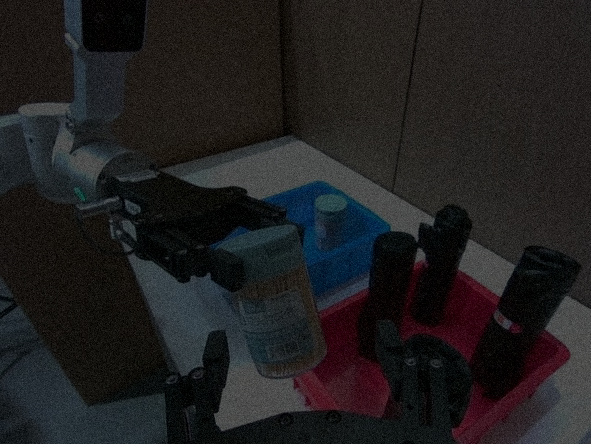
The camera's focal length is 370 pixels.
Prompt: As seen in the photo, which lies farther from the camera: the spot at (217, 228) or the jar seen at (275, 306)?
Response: spot at (217, 228)

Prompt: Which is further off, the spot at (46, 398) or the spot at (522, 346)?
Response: spot at (46, 398)

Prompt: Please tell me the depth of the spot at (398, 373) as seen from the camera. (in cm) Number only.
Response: 13.9

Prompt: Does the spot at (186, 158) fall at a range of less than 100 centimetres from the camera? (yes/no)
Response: yes

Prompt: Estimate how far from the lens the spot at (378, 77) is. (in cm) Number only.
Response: 67.0

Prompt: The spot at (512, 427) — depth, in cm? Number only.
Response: 36.4

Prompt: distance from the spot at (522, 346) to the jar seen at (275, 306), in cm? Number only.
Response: 29.1

